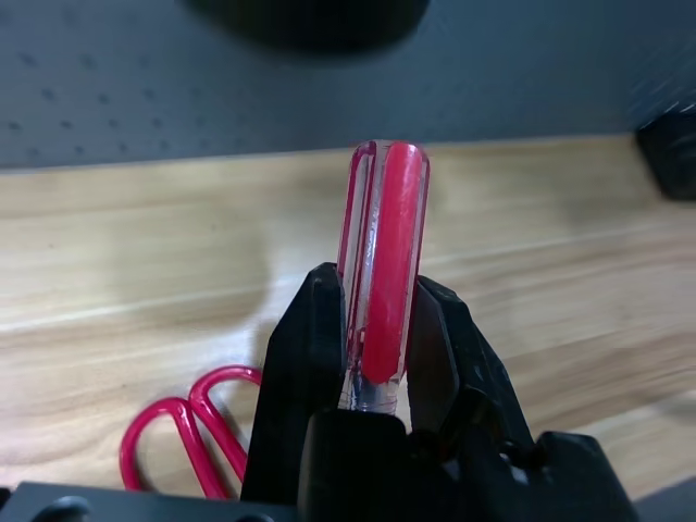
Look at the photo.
Of the red handle at pixel (383, 272) and pixel (551, 307), the one farther from the camera is pixel (551, 307).
The actual distance between the red handle at pixel (383, 272) and pixel (606, 358) is close to 0.286 m.
The segment joining pixel (98, 162) and pixel (551, 307) has a length of 0.326 m.
Pixel (563, 368) appears at a camera distance of 0.302 m.
The camera's distance to pixel (318, 220) comes out to 0.303 m.
The range offset of pixel (606, 358) beyond pixel (98, 162) is 0.047 m.
The real-world distance between pixel (235, 60) and pixel (563, 368) is approximately 0.291 m.
